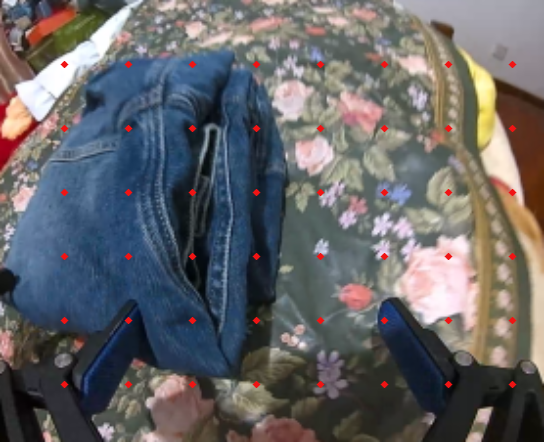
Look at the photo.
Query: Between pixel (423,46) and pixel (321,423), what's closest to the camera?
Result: In the depth comparison of pixel (423,46) and pixel (321,423), the closer one is pixel (321,423).
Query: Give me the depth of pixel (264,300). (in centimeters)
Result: By my estimate, pixel (264,300) is 16.4 cm from the camera.
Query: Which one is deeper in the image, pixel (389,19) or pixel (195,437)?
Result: Between pixel (195,437) and pixel (389,19), the object deeper in the scene is pixel (389,19).
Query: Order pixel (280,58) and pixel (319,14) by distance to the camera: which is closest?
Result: Comparing pixel (280,58) and pixel (319,14), the smaller distance from the camera belongs to pixel (280,58).
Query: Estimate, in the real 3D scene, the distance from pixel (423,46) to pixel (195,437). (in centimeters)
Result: The estimated distance from pixel (195,437) to pixel (423,46) is 49.2 cm.
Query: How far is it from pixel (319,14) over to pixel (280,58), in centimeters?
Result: Taking depth into account, pixel (319,14) and pixel (280,58) are 18.1 cm apart.
